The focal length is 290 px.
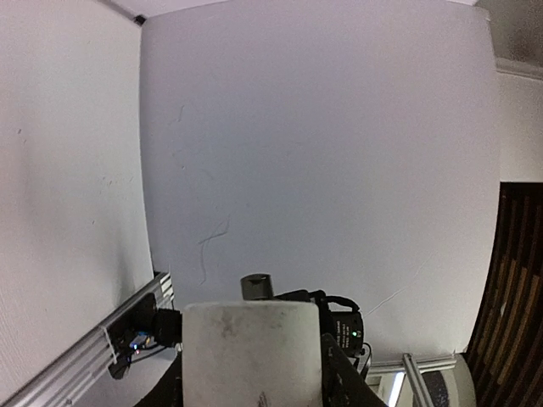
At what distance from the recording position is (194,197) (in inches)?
29.07

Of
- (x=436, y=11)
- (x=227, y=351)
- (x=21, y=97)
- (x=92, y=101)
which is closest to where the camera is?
(x=227, y=351)

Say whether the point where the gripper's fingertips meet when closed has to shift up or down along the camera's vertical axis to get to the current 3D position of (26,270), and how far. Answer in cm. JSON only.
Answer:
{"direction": "down", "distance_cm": 6.5}

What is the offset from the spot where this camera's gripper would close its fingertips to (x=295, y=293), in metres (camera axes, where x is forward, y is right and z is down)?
(0.144, 0.027, 0.029)

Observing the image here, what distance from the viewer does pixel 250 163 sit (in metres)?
0.70

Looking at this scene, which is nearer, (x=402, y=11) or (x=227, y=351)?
(x=227, y=351)

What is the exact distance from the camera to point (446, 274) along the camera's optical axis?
65.9 cm

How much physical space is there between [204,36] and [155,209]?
1.579 feet

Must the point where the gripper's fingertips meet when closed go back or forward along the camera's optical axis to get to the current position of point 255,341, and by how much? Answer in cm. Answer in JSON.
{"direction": "back", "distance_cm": 2.1}

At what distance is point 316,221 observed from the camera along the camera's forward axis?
27.42 inches

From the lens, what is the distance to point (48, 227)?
0.40m

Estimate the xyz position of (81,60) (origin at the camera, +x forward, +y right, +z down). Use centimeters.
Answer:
(45.6, -36.9, -27.8)

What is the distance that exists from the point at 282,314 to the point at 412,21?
780 millimetres

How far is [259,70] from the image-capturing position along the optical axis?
0.66 meters

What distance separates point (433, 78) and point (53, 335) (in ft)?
3.21

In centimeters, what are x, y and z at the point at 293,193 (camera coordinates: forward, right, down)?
(69.4, 7.2, -1.2)

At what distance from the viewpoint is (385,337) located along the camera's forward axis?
0.72 m

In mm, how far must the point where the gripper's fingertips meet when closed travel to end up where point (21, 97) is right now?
504

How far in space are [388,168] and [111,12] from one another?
764 mm

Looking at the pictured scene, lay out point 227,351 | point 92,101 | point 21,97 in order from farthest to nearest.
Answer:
1. point 92,101
2. point 21,97
3. point 227,351

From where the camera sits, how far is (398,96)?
0.61m

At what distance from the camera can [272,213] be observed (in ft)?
2.33

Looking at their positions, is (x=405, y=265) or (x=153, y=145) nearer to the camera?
(x=405, y=265)

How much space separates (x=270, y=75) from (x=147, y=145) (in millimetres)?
368

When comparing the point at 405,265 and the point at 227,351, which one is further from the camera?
the point at 405,265

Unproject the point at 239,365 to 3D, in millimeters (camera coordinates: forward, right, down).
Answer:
(70, -7, 45)

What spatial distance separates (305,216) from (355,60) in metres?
0.40
